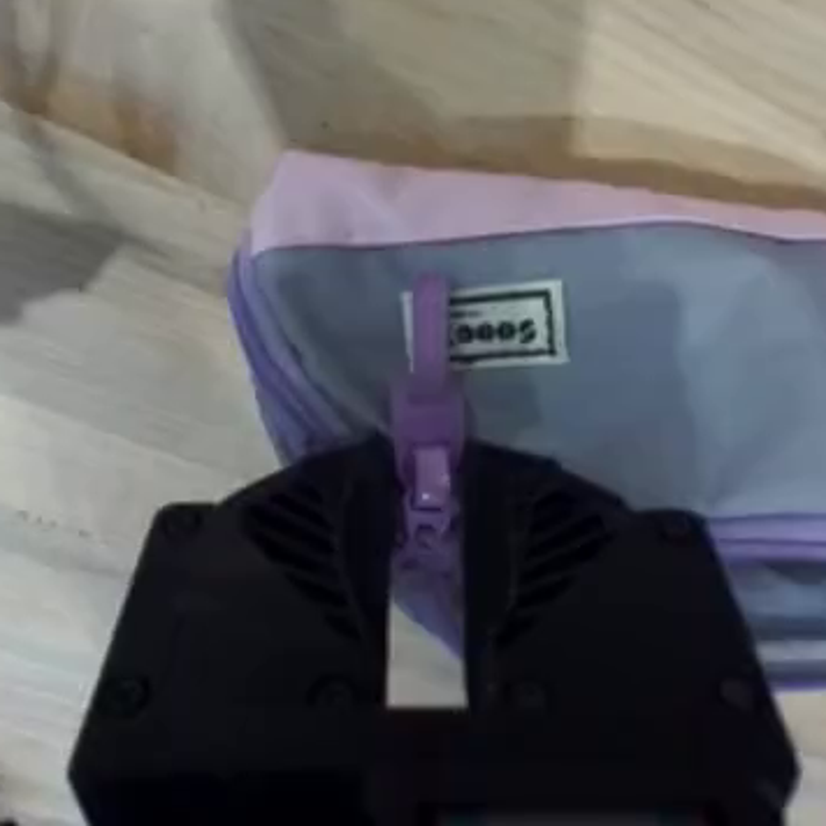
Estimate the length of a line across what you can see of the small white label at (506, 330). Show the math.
True size ≈ 2.0 cm
Edges: (503, 286), (509, 365)
Apparent size = √((509 − 503)² + (365 − 286)²) = 79 px
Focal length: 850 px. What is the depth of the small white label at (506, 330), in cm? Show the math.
Depth = focal length × true size / apparent size = 850 × 2.0 / 79 = 21.5 cm
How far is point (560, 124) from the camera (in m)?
0.230
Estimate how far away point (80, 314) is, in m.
0.254
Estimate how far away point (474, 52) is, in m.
0.219
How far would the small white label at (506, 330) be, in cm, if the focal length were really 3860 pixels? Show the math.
Depth = focal length × true size / apparent size = 3860 × 2.0 / 79 = 97.7 cm
